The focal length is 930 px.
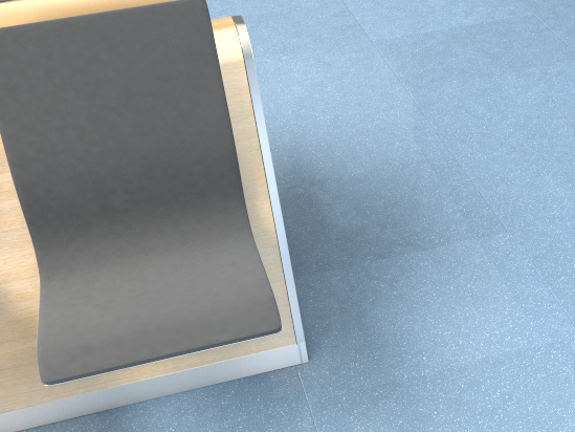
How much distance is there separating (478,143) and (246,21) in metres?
1.49

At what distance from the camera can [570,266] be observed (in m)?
2.59

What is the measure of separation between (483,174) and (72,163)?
4.74 feet

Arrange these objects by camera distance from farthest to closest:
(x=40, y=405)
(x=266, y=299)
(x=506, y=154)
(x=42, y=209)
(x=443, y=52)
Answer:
(x=443, y=52) → (x=506, y=154) → (x=40, y=405) → (x=42, y=209) → (x=266, y=299)

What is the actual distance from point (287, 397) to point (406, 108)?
1.51m

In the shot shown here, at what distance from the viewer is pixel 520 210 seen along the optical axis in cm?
285

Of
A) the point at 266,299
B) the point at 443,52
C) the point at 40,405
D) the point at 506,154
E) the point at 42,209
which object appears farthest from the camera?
the point at 443,52

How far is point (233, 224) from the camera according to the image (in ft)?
7.32

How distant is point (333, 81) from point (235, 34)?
152 centimetres

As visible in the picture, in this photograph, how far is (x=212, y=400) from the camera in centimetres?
232

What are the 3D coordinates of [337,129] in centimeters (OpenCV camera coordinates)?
(18, -31, 338)

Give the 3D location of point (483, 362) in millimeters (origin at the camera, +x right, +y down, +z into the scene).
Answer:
(498, 372, 2318)

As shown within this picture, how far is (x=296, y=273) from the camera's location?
107 inches

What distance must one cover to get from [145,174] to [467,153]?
1.37m

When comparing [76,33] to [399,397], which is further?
[399,397]

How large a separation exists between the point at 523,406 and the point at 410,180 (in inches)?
41.5

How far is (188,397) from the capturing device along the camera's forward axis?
2.34 metres

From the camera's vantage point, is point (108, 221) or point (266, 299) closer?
point (266, 299)

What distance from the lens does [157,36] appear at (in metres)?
2.10

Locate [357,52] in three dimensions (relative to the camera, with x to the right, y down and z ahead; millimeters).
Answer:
(294, -677, 3890)

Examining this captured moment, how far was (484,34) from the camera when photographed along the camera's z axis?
12.9 ft

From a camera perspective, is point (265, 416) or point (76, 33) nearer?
point (76, 33)

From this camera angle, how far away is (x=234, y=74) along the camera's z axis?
86.8 inches
